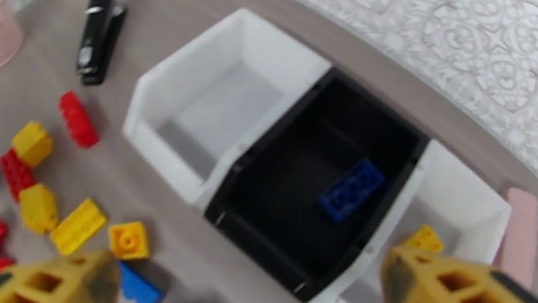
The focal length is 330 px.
Operator: How far does the hand have to reach forward to get level with the black tray at 273,252? Reply in plain English.
Robot: In the gripper's forward direction, the gap from the tips to the black tray at 273,252 measures 111 mm.
Operator: How far is the black tray at 273,252 displaced sideways from the gripper fingers? Reply in plain English.
Robot: Compared with the fingertips, the black tray at 273,252 sits off to the side by 13 mm right.
